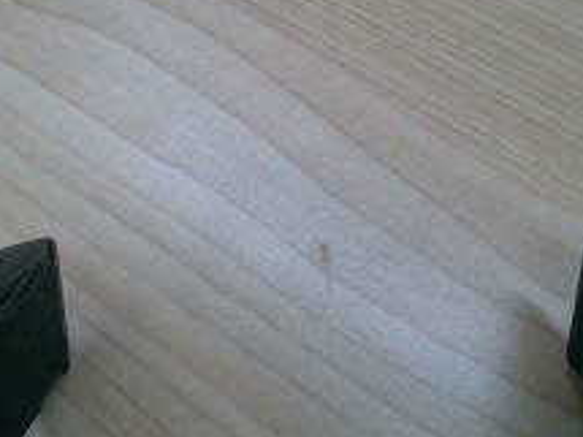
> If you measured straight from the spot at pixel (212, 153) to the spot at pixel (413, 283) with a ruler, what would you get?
I get 0.047 m.
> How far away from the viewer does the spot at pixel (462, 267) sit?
I'd say 0.109 m.
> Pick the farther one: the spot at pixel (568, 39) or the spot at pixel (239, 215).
That's the spot at pixel (568, 39).
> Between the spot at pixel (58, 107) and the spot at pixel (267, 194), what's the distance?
It comes to 0.049 m.
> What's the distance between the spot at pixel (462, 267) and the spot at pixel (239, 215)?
I get 0.042 m.
